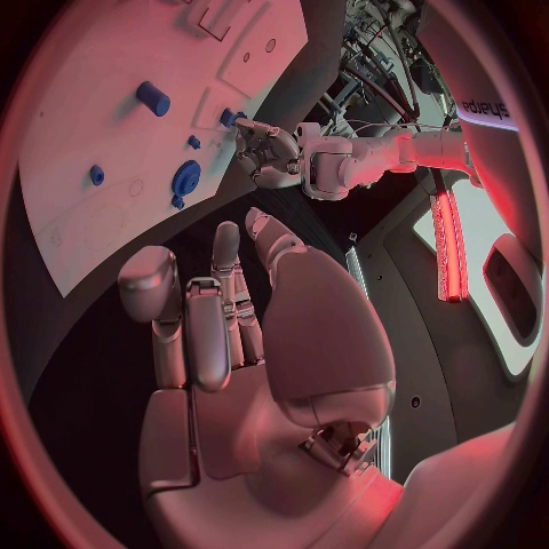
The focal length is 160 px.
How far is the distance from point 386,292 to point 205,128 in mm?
2158

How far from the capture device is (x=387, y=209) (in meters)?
2.328

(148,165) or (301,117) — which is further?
(301,117)

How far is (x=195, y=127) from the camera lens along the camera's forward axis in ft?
0.580

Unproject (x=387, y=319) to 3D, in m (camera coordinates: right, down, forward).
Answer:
(1.319, 0.418, 1.439)

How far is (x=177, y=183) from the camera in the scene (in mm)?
222

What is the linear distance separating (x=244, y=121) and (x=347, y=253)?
2938 mm

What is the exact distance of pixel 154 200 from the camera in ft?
0.687

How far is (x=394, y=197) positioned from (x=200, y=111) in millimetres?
3308

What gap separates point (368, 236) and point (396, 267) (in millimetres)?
936

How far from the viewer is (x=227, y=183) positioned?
0.461m

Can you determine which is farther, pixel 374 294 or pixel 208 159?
pixel 374 294

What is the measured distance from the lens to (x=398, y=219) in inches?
80.42

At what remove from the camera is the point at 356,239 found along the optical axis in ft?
8.621

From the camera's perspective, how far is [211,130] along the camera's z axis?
0.701 feet

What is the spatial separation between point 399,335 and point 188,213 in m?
1.880

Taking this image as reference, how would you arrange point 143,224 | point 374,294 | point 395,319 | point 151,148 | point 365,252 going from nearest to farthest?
point 151,148 < point 143,224 < point 395,319 < point 374,294 < point 365,252

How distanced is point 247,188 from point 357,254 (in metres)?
2.410

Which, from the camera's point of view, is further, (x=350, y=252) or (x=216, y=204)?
(x=350, y=252)

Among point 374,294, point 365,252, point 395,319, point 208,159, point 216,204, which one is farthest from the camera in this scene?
point 365,252

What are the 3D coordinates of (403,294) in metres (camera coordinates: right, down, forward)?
(1.540, 0.195, 1.411)

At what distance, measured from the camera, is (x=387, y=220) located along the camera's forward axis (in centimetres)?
226.9

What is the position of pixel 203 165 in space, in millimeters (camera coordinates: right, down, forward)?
(-137, -176, 268)
